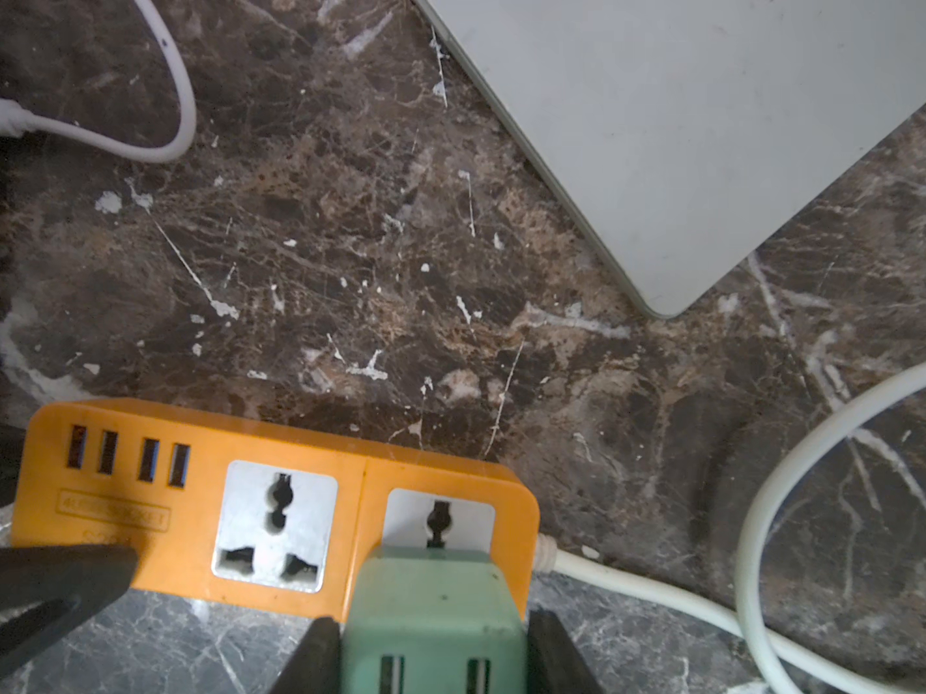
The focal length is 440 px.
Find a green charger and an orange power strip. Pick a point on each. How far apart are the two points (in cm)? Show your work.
Green charger: pixel (434, 642), depth ≈ 8.6 cm
Orange power strip: pixel (251, 509), depth ≈ 13.4 cm
Gap across the image ≈ 5.7 cm
Depth gap = 13.4 - 8.6 = 4.8 cm
Distance = √(gap across the image² + depth gap²) = √(5.7² + 4.8²) = 7.5 cm
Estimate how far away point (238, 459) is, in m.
0.134
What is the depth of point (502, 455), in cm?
16.8
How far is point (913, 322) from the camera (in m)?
0.175
